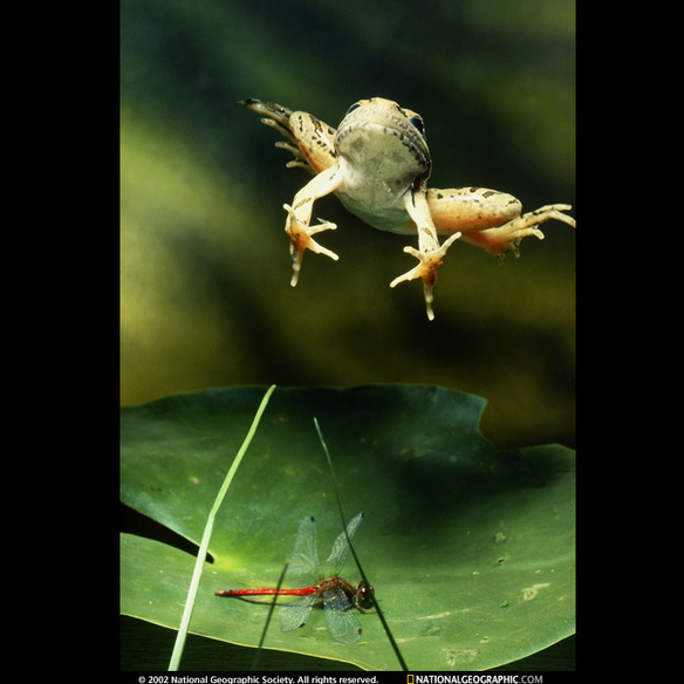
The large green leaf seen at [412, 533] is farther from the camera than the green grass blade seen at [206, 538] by 69 mm.
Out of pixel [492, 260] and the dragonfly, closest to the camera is the dragonfly.
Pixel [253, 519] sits 236 mm from the camera.
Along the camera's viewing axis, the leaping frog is 203 mm out.
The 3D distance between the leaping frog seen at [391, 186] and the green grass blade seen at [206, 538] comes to 90 mm.
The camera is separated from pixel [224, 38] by 236 mm.
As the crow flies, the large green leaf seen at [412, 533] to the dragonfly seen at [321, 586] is 40 mm.
